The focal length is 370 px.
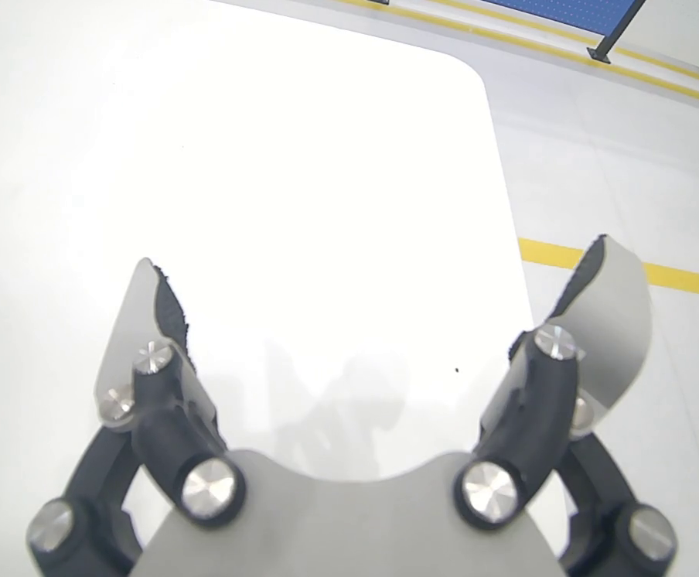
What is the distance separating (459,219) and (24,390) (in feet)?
0.947

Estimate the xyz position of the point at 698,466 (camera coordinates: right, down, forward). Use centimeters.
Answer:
(100.9, 52.2, 105.0)

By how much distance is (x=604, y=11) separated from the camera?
6.087 ft

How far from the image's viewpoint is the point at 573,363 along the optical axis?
78 millimetres

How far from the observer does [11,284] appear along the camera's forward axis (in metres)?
0.207

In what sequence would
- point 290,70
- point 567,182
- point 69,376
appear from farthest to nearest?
point 567,182, point 290,70, point 69,376

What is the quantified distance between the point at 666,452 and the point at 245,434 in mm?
1351

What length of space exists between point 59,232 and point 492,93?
196.8 centimetres

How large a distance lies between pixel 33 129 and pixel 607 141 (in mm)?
2164

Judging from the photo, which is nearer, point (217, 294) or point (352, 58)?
point (217, 294)

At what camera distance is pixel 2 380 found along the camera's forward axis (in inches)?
7.34

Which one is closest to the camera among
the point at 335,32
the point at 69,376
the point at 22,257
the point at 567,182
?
the point at 69,376

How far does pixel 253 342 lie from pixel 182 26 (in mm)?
333

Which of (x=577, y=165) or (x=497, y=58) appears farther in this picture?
(x=497, y=58)

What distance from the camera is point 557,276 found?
1272 mm

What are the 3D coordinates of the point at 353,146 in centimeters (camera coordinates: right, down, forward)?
(0.4, -11.9, 30.0)

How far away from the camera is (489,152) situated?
324 mm

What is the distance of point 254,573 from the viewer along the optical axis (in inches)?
2.13

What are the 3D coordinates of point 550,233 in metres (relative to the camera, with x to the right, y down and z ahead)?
(0.763, -0.206, 1.364)

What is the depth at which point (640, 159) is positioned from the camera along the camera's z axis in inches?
65.47

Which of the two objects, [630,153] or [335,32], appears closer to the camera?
[335,32]

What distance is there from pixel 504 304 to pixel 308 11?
2.162m

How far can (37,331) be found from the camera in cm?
19.9
